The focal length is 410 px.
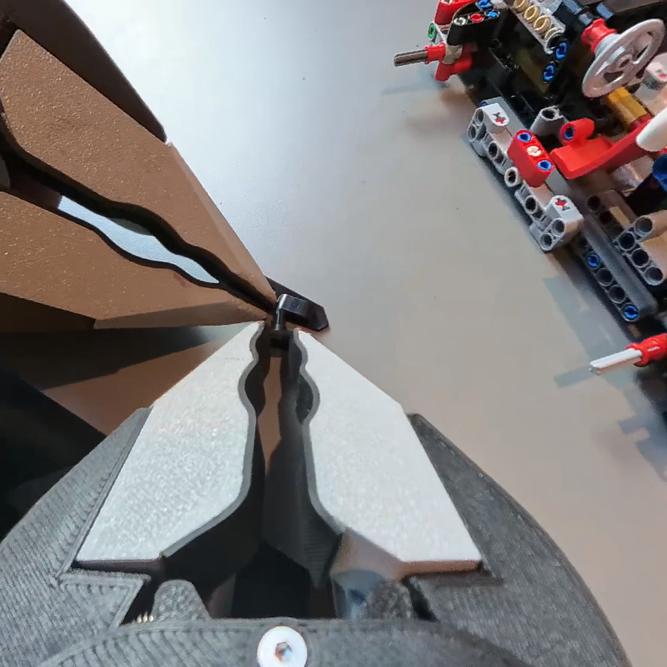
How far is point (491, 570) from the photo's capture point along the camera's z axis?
6.4 cm

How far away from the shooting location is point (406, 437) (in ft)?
0.293

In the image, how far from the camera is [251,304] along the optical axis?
14.9 cm

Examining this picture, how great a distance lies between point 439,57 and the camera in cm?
21.6

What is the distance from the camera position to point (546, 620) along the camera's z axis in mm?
58

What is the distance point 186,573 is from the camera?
5.9cm

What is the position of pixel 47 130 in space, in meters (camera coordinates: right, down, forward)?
(-0.074, -0.051, 0.101)

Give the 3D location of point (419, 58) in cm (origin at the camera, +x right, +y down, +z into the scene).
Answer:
(3.6, -12.6, 21.3)

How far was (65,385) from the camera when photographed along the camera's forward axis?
143 mm

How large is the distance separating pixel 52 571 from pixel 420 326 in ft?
0.468

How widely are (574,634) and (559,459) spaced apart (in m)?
0.103

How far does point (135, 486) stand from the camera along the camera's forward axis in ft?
0.227

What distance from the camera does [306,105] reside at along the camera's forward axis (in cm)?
22.1

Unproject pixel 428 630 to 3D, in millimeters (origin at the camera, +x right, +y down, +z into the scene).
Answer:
(12, 38, 51)
